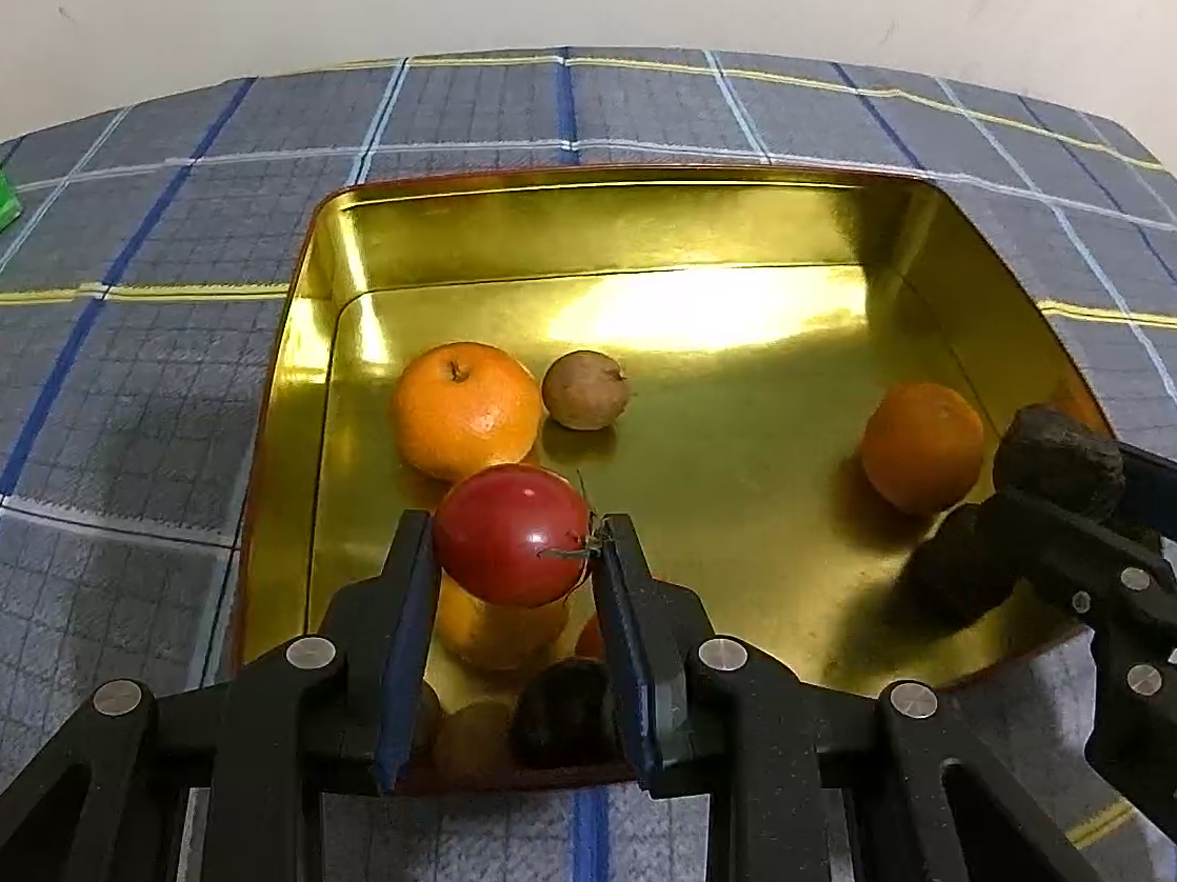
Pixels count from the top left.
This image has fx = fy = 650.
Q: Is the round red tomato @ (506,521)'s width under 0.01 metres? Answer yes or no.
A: no
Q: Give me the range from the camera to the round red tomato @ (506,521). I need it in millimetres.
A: 109 millimetres
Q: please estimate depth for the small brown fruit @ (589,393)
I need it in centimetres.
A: 18.6 centimetres
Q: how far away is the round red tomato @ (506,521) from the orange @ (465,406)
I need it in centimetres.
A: 6.5 centimetres
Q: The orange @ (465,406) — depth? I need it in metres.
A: 0.171 metres
